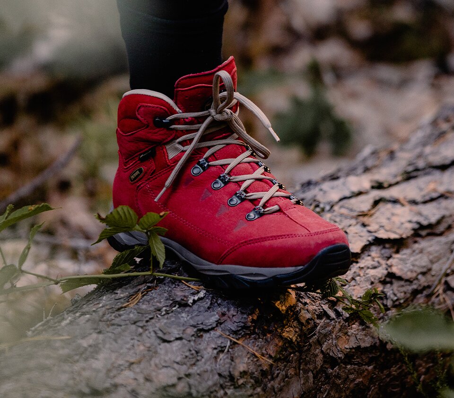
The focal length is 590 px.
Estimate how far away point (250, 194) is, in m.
0.634
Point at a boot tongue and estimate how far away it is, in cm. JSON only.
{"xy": [200, 87], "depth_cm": 63.5}
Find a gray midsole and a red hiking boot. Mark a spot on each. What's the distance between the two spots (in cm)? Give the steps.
Gray midsole: at (204, 263), depth ≈ 63.3 cm
Red hiking boot: at (217, 188), depth ≈ 64.2 cm
Gap across the image ≈ 8.2 cm
Depth gap = 64.2 − 63.3 = 0.9 cm
Total distance = √(gap across the image² + depth gap²) = √(8.2² + 0.9²) = 8.2 cm
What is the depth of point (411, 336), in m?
0.622
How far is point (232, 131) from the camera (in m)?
0.683
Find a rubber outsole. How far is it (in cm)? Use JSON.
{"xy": [306, 272], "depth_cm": 58.3}
